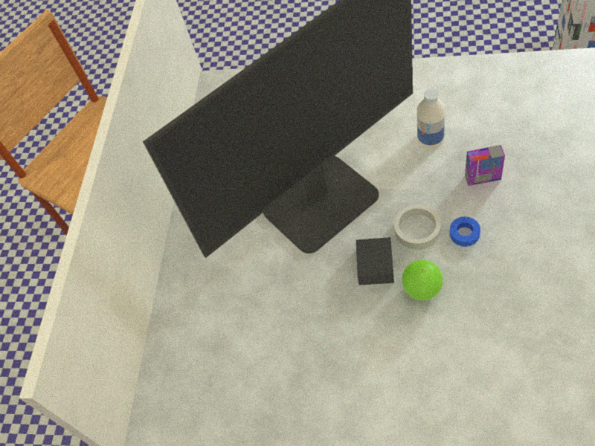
Question: How far would I have to move to get from the bottle at (431, 120) to pixel (506, 64) in a straight line (meters)?
Answer: 0.33 meters.

Question: What depth does the camera see the monitor at (290, 129) at (meters)?
Answer: 1.28 meters.

Question: I'm wondering how far the monitor at (290, 129) is from pixel (242, 105). Use meters.
Answer: 0.15 meters.

Question: What's the length of the vector from the box at (484, 165) to pixel (430, 70) (meters)?
Answer: 0.36 meters.

Question: From the camera's point of view, which is nearer: pixel (242, 105) or the box at (484, 165)?
Answer: Pixel (242, 105).

